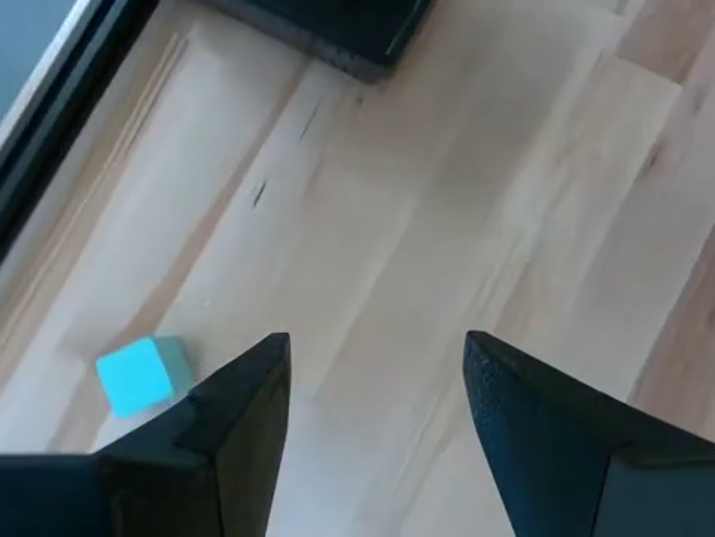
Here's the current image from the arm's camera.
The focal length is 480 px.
* **sensor-to-spot at (565, 78) distance:** 25.8 centimetres
* **spatial distance the spot at (252, 269) to the spot at (58, 102):** 13.4 centimetres
* **the spot at (711, 260) range from camera:** 24.4 centimetres
